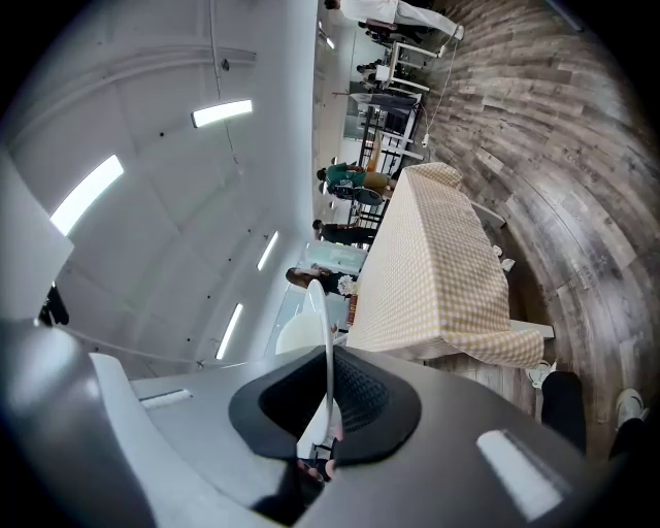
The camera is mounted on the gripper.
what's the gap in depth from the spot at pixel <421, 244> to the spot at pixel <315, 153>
3.03 meters, approximately.
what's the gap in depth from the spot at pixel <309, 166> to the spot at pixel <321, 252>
1.68 meters, approximately.
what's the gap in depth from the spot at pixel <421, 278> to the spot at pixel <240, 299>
3.67 meters, approximately.
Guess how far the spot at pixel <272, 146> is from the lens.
The depth is 3.16 meters.
